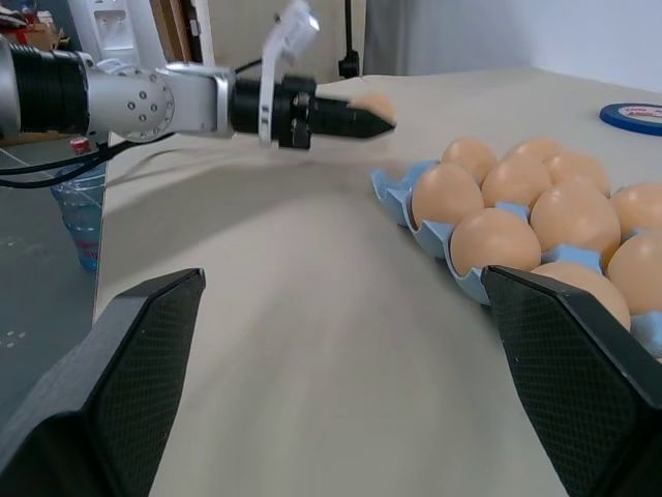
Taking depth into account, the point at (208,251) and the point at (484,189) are 18 centimeters apart.
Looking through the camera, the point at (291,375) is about 18 centimeters away.
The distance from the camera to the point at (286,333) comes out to 20 centimeters.
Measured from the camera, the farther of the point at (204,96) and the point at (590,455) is the point at (204,96).
